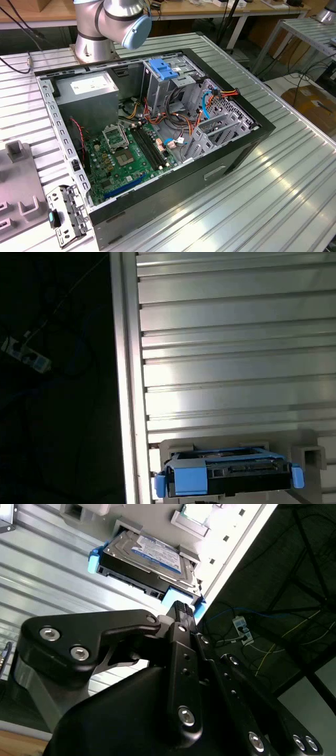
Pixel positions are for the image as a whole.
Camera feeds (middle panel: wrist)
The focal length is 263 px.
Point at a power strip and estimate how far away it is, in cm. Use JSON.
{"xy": [26, 355], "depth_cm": 120.3}
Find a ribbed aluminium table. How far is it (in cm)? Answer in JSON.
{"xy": [244, 350], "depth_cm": 37.1}
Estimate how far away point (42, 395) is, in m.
1.207
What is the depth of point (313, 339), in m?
0.369
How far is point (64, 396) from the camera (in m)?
1.209
